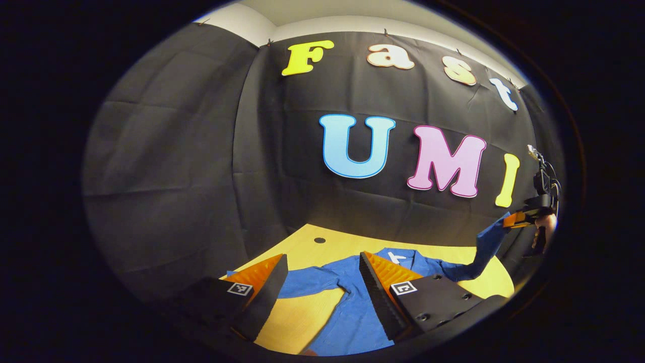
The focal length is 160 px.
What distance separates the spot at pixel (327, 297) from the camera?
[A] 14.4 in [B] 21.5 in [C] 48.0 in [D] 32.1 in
A
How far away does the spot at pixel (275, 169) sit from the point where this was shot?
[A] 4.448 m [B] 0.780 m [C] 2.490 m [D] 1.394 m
B
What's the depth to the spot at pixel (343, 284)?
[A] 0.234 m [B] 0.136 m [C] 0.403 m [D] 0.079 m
C
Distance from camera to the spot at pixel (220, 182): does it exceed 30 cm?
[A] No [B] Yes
B
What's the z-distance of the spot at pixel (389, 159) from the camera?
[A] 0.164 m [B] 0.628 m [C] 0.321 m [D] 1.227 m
B
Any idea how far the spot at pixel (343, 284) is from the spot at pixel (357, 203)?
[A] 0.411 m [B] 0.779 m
A
